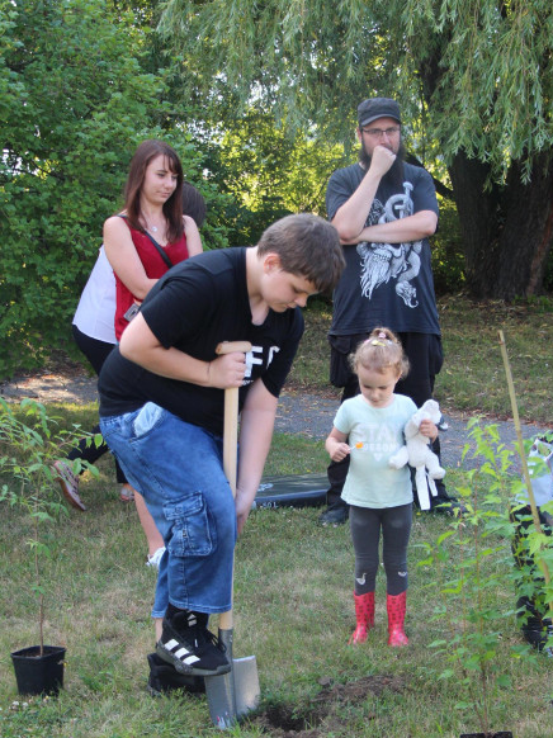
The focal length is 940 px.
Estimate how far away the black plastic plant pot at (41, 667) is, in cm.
344.3
